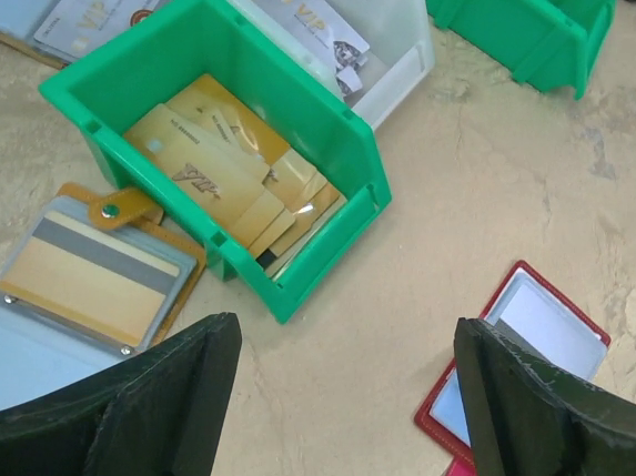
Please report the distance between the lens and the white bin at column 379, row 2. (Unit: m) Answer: About 0.377 metres.
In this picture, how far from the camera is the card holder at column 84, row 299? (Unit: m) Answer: It's roughly 0.283 metres from the lens.
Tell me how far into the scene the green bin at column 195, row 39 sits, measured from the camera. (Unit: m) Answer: Roughly 0.314 metres from the viewpoint.
